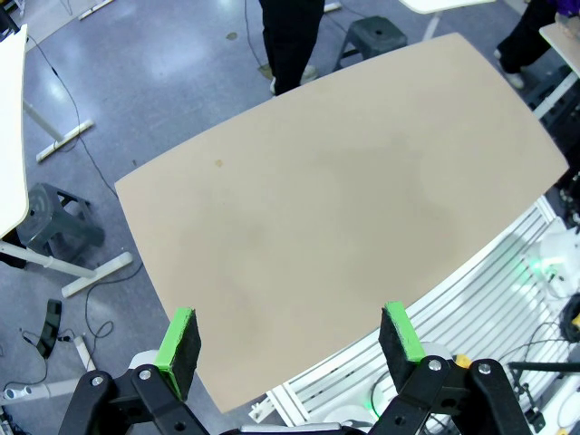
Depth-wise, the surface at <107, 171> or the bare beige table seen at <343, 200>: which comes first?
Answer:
The bare beige table seen at <343, 200> is closest.
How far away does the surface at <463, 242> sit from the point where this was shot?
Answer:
About 0.696 m from the camera.
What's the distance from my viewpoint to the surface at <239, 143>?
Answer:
About 0.772 m from the camera.
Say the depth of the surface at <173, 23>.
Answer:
Depth: 2.118 m.
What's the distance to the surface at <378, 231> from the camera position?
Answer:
Looks like 0.705 m.
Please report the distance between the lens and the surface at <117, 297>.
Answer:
It's 1.518 m away.
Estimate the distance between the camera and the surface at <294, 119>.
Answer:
The camera is 0.791 m from the surface at <294, 119>.
